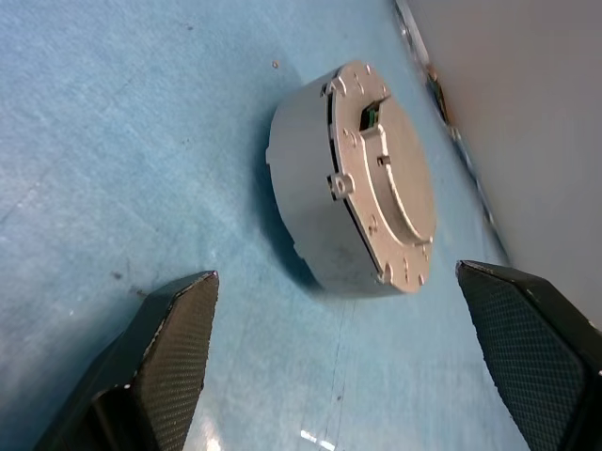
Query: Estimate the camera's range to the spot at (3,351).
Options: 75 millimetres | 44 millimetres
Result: 75 millimetres
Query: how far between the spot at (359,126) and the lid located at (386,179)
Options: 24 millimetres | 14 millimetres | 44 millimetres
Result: 24 millimetres
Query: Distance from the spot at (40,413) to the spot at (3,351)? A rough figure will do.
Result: 15 millimetres
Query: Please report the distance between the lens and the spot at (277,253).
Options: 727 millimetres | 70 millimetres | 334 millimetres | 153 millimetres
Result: 153 millimetres
